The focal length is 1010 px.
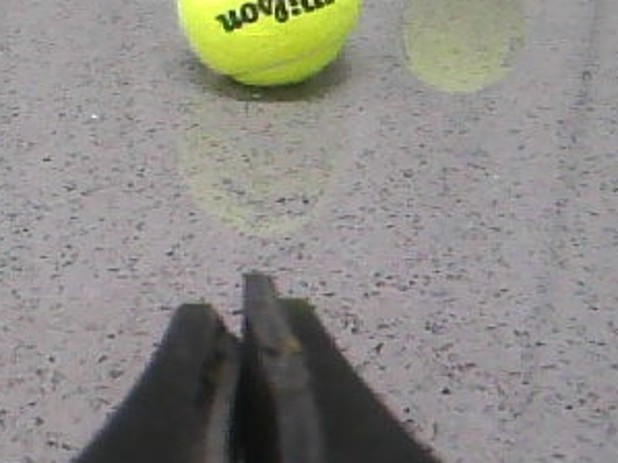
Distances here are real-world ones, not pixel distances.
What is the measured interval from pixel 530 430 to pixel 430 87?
0.636ft

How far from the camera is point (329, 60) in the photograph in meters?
0.387

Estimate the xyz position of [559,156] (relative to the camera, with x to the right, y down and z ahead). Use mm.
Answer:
(84, -26, 348)

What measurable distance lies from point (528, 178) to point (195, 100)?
128 millimetres

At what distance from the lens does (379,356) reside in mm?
250

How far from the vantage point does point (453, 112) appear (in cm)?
37.6

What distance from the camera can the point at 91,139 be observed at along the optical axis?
1.146ft

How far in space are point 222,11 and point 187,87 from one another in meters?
0.042

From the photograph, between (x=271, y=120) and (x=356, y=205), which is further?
(x=271, y=120)

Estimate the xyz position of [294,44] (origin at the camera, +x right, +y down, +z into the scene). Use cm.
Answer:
(-0.5, -6.8, 36.5)

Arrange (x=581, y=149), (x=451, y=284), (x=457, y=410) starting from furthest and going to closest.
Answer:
(x=581, y=149) → (x=451, y=284) → (x=457, y=410)

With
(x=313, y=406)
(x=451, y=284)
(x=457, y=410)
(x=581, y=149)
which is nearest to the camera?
(x=313, y=406)

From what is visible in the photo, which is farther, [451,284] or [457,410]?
[451,284]

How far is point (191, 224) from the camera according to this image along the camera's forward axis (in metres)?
0.302

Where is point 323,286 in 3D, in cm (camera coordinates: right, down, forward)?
(0.4, 1.5, 27.5)

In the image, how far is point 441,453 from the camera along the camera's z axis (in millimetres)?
222

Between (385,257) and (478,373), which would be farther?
(385,257)

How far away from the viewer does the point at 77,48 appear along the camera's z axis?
16.77 inches

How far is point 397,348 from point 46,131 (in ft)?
0.540

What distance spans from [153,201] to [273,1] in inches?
3.63

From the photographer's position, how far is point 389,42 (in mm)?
439

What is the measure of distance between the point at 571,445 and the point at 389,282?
0.227 ft

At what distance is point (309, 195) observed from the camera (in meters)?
0.319
